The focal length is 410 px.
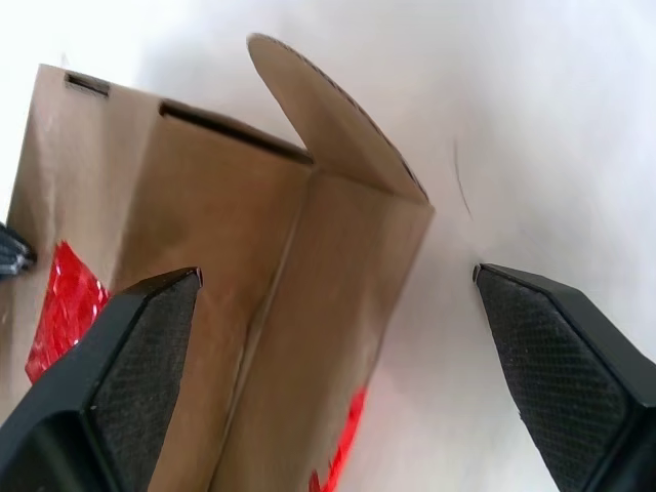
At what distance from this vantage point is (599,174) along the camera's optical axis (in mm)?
92

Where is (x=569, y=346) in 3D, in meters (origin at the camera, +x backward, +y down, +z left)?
(-0.066, 0.017, -0.040)

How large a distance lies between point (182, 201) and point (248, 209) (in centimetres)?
2.1

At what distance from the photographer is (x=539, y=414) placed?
2.89 inches

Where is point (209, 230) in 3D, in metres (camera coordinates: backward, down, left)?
(-0.103, -0.004, 0.029)

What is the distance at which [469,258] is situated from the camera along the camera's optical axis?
0.342ft

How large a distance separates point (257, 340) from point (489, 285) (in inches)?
3.12

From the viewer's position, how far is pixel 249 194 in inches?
4.32

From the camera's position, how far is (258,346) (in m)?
0.14

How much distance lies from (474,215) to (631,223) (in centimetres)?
3.4

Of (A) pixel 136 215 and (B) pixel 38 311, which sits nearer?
(A) pixel 136 215

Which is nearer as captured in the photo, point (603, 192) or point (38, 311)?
point (603, 192)

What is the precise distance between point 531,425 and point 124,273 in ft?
0.30

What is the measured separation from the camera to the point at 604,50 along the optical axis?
0.304 ft

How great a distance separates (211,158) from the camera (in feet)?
0.32

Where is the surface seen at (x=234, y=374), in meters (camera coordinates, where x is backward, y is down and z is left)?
(-0.141, 0.046, 0.031)

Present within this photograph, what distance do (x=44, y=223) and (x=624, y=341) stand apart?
151mm

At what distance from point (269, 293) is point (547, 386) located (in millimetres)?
84

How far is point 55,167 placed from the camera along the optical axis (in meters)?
0.12

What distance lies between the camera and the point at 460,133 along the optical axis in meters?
0.11
